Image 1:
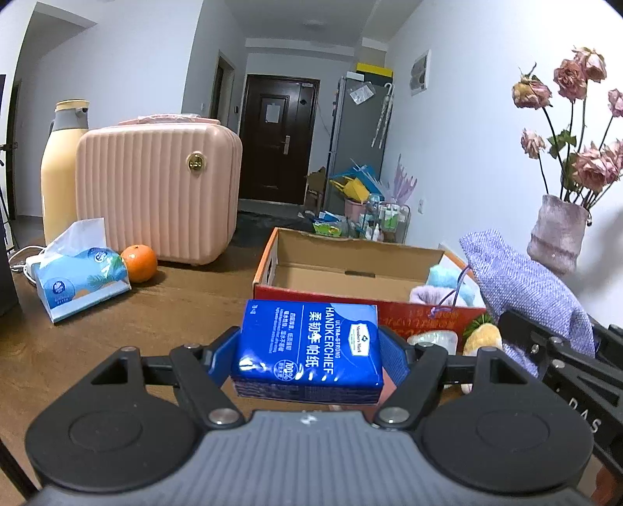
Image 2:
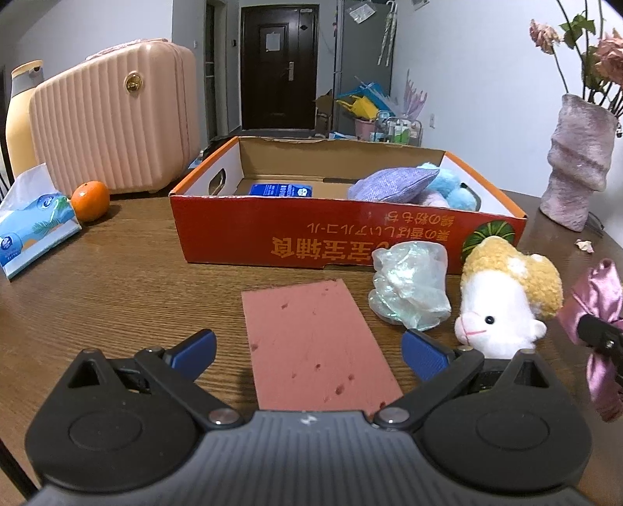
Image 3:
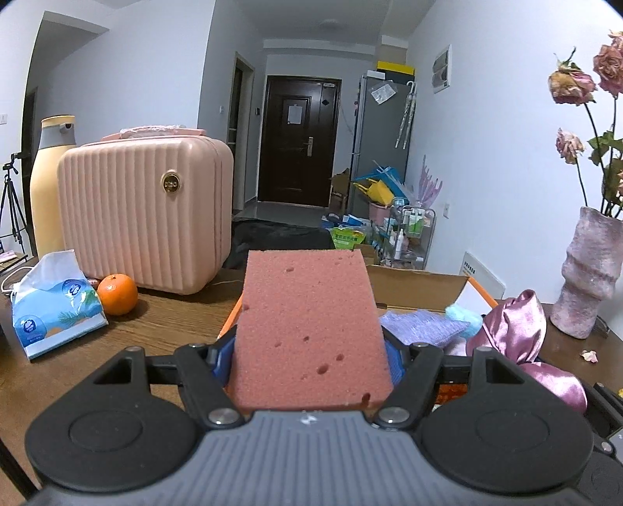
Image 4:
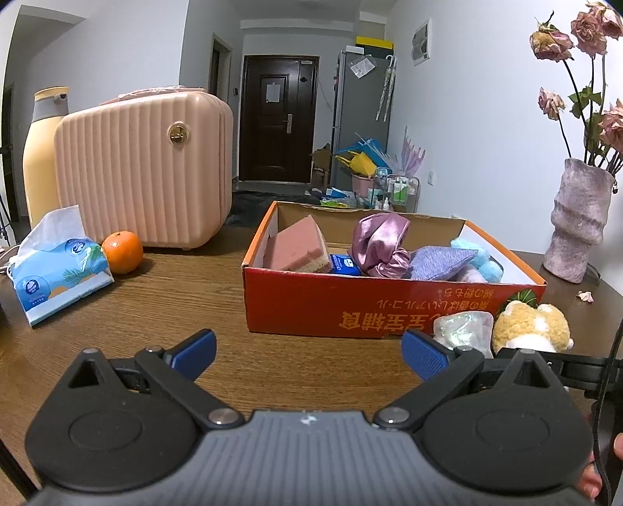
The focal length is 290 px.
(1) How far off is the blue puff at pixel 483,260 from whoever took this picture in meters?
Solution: About 0.31 m.
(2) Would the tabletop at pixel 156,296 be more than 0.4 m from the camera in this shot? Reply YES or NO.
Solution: NO
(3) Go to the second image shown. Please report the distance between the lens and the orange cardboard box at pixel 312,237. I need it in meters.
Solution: Around 0.24 m.
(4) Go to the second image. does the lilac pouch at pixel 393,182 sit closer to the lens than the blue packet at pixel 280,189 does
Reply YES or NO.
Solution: YES
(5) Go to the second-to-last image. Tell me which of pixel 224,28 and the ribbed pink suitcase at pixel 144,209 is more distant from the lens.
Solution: Pixel 224,28, by depth.
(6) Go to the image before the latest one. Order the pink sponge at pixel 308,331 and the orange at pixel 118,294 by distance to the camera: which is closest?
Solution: The pink sponge is closer.
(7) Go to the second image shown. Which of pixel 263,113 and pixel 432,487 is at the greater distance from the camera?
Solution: It's pixel 263,113.
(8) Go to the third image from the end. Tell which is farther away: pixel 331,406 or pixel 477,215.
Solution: Farther: pixel 477,215
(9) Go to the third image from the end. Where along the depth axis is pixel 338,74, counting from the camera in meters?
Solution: Roughly 2.35 m.
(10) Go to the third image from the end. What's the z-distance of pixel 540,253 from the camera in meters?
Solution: I'd estimate 0.30 m.
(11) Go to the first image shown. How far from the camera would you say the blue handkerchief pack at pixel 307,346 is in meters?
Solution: The camera is 0.13 m from the blue handkerchief pack at pixel 307,346.
